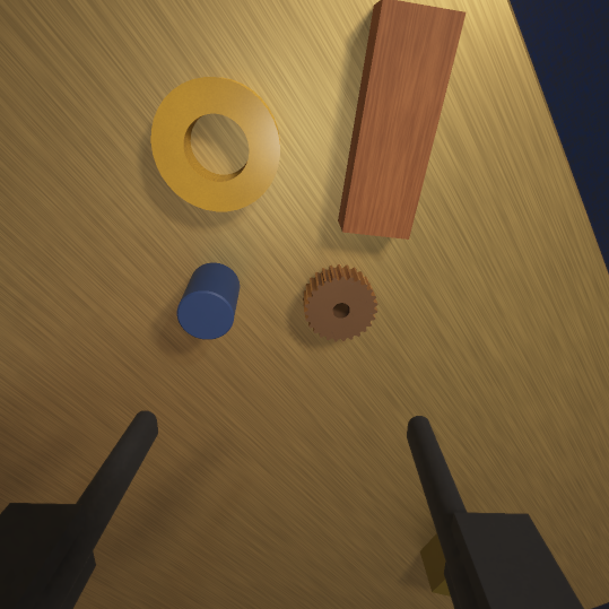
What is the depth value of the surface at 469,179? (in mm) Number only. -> 243
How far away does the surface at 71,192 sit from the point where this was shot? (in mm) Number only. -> 236
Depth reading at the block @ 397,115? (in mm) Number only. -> 206
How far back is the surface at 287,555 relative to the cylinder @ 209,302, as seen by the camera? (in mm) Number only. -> 174
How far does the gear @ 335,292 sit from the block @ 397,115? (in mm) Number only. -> 99
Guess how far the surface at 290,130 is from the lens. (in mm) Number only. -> 226
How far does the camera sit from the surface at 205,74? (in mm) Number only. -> 212
